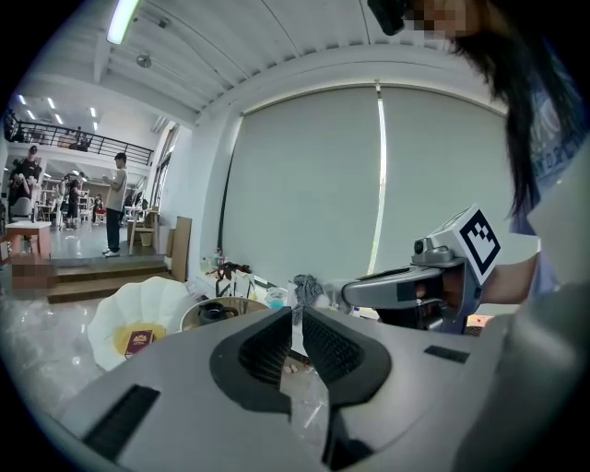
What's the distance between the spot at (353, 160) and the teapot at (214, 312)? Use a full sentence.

As the crow flies, the spot at (353, 160) to the teapot at (214, 312) is 128.8 cm.

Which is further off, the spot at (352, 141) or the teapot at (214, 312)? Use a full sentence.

In this photo, of the spot at (352, 141) and the teapot at (214, 312), the more distant one is the spot at (352, 141).

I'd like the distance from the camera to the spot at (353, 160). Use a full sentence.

The camera depth at the spot at (353, 160) is 95.2 cm.

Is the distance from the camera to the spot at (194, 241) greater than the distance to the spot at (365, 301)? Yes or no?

Yes

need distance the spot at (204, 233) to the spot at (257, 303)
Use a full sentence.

Between the spot at (204, 233) and the spot at (257, 303), the distance is 107.0 cm.

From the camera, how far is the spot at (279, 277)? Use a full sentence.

The camera sees the spot at (279, 277) at a depth of 124.0 cm.

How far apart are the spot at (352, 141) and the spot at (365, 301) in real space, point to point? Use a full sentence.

The spot at (352, 141) and the spot at (365, 301) are 122.6 cm apart.

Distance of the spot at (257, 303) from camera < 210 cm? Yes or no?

Yes

